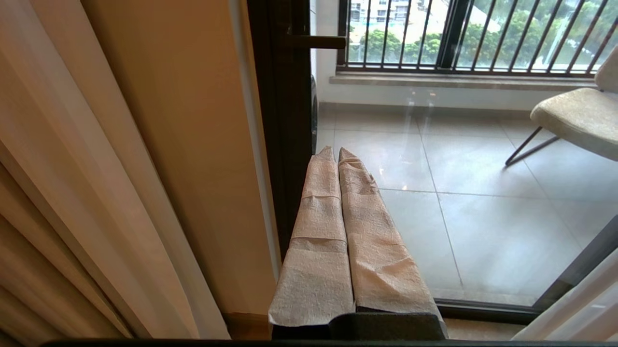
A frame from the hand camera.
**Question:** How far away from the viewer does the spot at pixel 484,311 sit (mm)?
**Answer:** Approximately 1119 mm

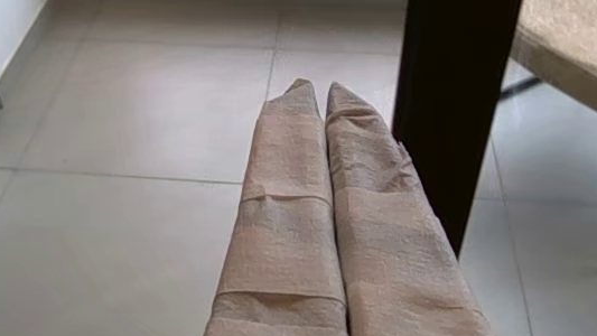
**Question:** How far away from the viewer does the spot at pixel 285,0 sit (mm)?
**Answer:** Approximately 1934 mm

